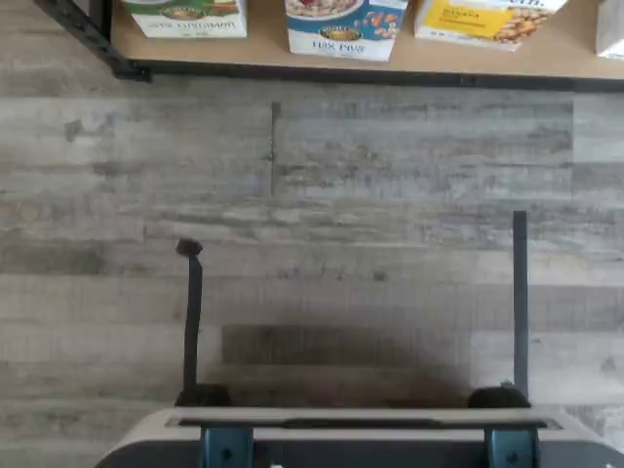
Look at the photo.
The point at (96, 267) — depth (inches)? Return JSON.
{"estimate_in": 33}
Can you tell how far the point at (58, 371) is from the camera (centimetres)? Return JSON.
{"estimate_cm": 84}
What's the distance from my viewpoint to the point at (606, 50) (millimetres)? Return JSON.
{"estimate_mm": 730}
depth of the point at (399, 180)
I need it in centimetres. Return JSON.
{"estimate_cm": 83}
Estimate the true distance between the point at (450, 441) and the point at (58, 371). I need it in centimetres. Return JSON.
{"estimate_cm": 58}
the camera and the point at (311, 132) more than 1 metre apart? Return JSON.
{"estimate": false}
